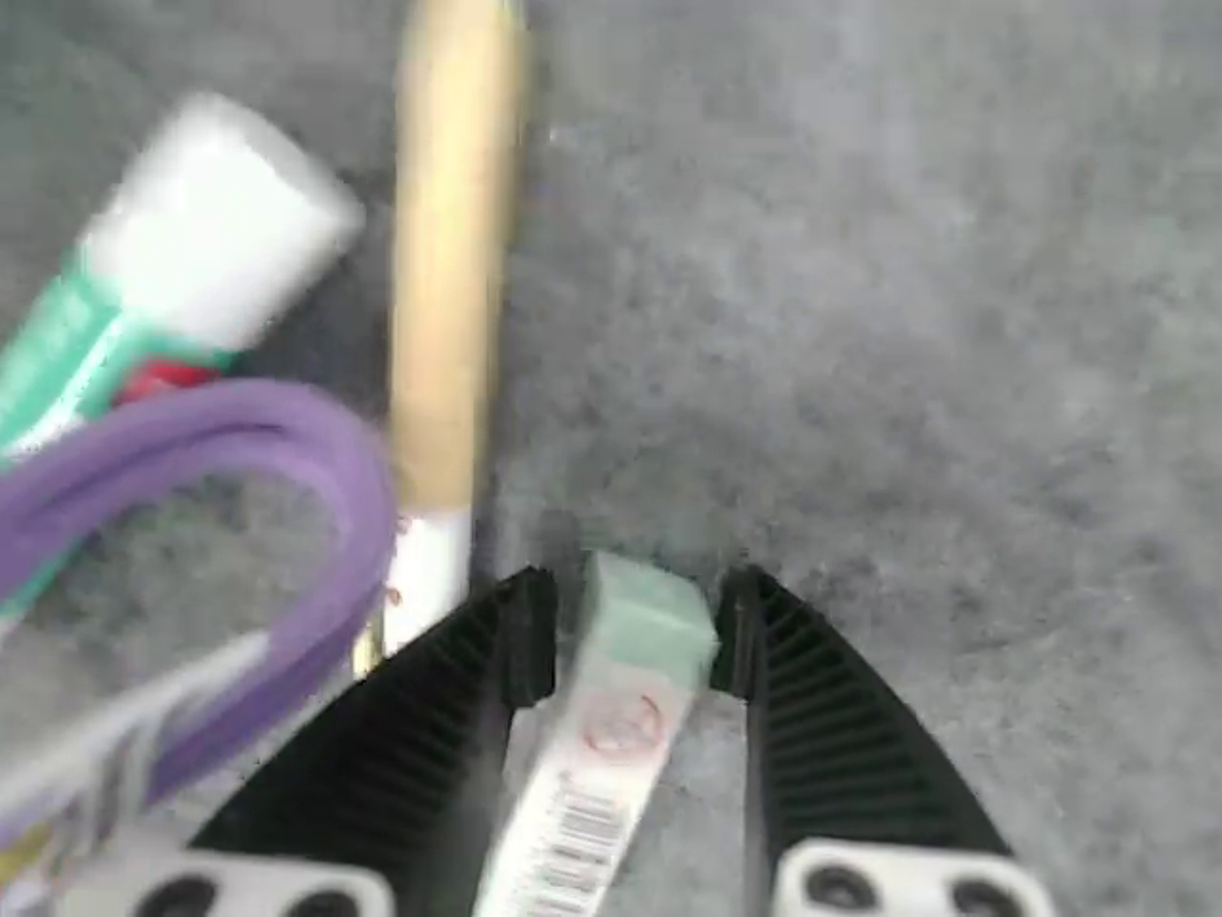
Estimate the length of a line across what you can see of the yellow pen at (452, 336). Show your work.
Real size ≈ 1.3 cm
Endpoints: (391, 332), (495, 340)
Apparent size = sqrt((495 - 391)^2 + (340 - 332)^2) = 104 px
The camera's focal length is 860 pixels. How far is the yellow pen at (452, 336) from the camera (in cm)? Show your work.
Distance from the camera = focal length * real size / apparent size = 860 * 1.3 / 104 = 10.8 cm
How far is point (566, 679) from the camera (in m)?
0.120
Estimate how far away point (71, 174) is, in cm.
11.4
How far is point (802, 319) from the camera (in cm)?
11.6
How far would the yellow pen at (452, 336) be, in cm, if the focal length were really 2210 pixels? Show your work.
Distance from the camera = focal length * real size / apparent size = 2210 * 1.3 / 104 = 27.6 cm
